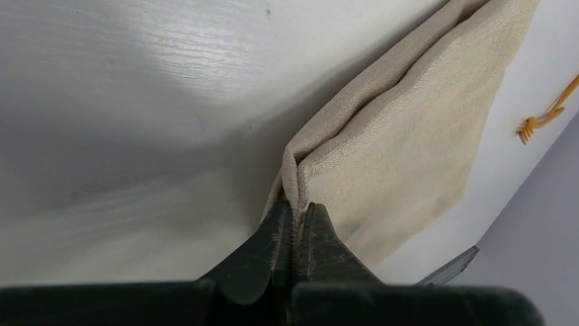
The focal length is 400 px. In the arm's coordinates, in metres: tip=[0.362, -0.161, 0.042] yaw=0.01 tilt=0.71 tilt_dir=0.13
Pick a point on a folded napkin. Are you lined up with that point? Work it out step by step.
Folded napkin: at (425, 119)
Where the gripper would land if lowered straight down: (252, 162)
Gap right in the picture ≈ 0.107 m
Gap up in the picture ≈ -0.029 m, ignoring height (the point only appears above the landing spot because of the viewpoint)
Picture right, in the arm's axes = (cos(yaw), sin(yaw)) = (cos(0.01), sin(0.01)) = (1.000, 0.010)
Picture up, in the arm's axes = (-sin(yaw), cos(yaw)) = (-0.010, 1.000)
Move = gap right * picture right + gap up * picture up = 0.107 * (1.000, 0.010) + (-0.029) * (-0.010, 1.000) = (0.107, -0.028) m
Goal = tip + move = (0.362, -0.161) + (0.107, -0.028) = (0.469, -0.189) m
Distance to move = sqrt(0.107^2 + (-0.028)^2) = 0.111 m
Lined up (within 0.02 m)? 0.111 >= 0.02, so no
